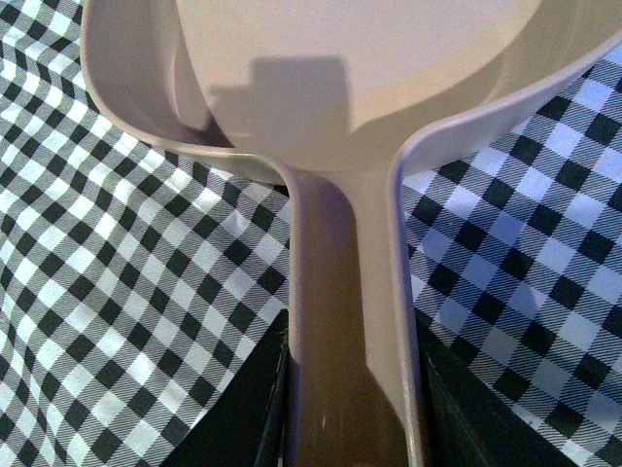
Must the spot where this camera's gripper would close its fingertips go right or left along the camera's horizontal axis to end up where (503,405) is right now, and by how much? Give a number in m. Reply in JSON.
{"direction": "right", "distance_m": 0.026}

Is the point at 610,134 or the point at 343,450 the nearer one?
the point at 343,450

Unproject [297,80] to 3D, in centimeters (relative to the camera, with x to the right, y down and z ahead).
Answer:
(-0.6, -7.3, 17.9)

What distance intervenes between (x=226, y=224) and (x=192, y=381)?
0.069m

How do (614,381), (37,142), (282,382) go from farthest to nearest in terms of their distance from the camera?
(37,142) > (614,381) > (282,382)

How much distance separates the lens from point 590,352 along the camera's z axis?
13.5 centimetres

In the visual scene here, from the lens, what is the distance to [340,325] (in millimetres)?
92

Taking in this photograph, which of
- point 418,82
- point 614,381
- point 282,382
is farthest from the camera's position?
point 418,82

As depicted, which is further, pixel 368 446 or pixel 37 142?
pixel 37 142

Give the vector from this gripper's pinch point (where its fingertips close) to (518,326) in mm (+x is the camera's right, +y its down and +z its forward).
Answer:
(68, 11, 40)

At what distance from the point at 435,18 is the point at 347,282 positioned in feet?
0.454

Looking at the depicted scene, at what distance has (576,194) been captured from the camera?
146 mm

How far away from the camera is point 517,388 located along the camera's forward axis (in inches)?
5.47

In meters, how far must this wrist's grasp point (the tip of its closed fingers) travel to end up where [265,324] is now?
0.065

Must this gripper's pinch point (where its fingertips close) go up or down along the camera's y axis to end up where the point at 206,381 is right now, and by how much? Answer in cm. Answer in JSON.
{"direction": "down", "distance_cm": 3.9}

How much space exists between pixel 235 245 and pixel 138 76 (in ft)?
0.289

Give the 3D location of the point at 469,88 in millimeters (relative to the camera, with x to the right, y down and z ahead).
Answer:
(66, -62, 159)

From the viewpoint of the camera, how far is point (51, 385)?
0.571 ft

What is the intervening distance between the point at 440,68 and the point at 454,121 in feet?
0.286

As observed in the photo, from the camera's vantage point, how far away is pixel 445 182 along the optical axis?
0.162 meters

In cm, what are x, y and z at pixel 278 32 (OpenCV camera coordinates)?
(-1.5, -10.0, 18.7)

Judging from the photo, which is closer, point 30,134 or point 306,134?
point 306,134

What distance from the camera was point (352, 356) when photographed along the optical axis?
0.090 meters

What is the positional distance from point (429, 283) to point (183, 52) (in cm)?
16.1

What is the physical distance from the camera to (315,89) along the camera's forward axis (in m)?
0.176

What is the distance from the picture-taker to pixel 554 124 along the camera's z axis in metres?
0.152

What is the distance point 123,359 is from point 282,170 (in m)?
0.126
